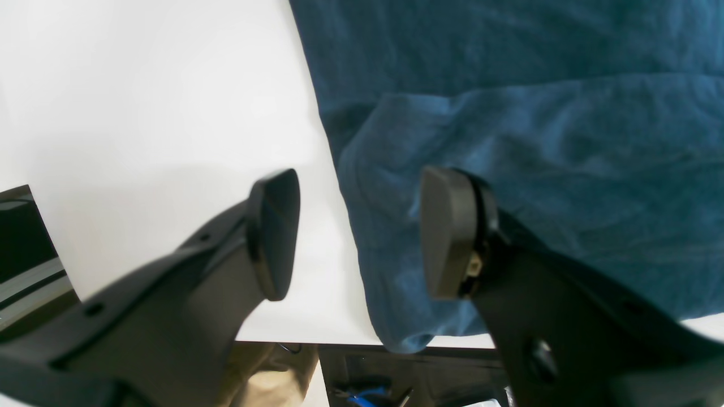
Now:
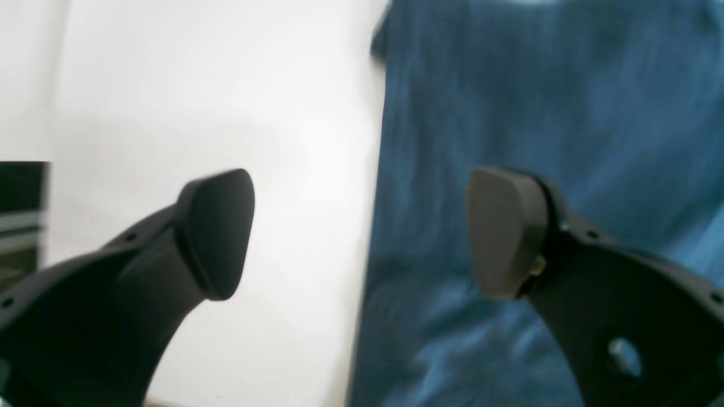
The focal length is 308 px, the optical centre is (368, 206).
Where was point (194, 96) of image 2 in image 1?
[97, 17]
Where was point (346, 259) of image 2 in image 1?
[315, 131]
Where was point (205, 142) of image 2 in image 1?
[129, 65]
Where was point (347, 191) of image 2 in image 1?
[283, 44]
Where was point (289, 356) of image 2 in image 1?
[304, 266]
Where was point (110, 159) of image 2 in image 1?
[62, 125]
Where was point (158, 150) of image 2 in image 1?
[95, 96]
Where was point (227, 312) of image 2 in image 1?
hidden
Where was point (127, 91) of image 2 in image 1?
[42, 46]
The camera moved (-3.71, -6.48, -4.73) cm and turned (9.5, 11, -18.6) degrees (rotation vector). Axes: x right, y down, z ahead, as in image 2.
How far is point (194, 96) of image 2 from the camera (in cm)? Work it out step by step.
Same point in image 1: (97, 17)
Lens distortion: small
With the camera's turn undone = (97, 17) rotated by (-9.5, -11, 18.6) degrees = (92, -33)
Shift in y = -33 − 96 = -129 px
Pixels from centre = -33 − 206 = -239 px
Depth = (focal length × move down − pixels from centre × move ahead) ÷ shift = (308 × (-6.48) − (-239) × (-4.73)) ÷ (-129) = (-1995.84 − 1130.47) ÷ (-129) = -3126.31 ÷ (-129) = 24.2 cm
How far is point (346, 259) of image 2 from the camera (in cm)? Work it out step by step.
Same point in image 1: (315, 131)
Lens distortion: small
With the camera's turn undone = (315, 131) rotated by (-9.5, -11, 18.6) degrees = (274, 158)
Shift in y = 158 − 259 = -101 px
Pixels from centre = 158 − 206 = -48 px
Depth = (focal length × move down − pixels from centre × move ahead) ÷ shift = (308 × (-6.48) − (-48) × (-4.73)) ÷ (-101) = (-1995.84 − 227.04) ÷ (-101) = -2222.88 ÷ (-101) = 22.0 cm
